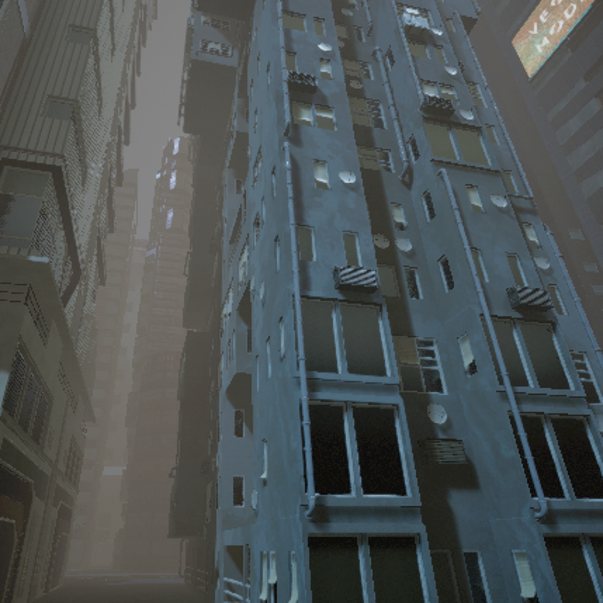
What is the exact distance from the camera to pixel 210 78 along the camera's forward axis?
29619 mm

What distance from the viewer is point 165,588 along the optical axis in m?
28.7

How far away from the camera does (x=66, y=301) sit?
2324 cm

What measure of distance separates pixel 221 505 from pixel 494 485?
450 inches

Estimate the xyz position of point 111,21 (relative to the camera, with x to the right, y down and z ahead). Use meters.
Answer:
(-13.05, -19.09, 29.29)

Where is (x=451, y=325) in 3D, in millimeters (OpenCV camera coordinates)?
(4838, 799, 15656)

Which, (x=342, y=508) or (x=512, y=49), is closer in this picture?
(x=342, y=508)

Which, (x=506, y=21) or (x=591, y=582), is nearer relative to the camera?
(x=591, y=582)

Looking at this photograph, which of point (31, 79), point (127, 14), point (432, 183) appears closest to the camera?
point (432, 183)

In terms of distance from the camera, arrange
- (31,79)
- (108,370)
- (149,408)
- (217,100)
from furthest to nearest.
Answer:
1. (108,370)
2. (149,408)
3. (217,100)
4. (31,79)

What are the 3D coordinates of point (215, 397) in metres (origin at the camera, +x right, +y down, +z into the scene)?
(-4.79, 5.23, 24.11)

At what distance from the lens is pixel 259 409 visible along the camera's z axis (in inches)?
575

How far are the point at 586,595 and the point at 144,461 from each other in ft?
170

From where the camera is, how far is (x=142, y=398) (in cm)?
5877

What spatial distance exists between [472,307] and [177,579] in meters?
35.9

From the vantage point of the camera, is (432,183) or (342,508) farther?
(432,183)

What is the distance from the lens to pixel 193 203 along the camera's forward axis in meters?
36.9

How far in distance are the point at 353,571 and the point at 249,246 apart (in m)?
12.6

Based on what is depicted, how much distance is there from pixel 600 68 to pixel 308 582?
43532 millimetres

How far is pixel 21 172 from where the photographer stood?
1879 cm

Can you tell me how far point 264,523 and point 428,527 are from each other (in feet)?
14.4

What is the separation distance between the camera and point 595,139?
3726 cm

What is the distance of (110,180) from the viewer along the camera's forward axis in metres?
35.9
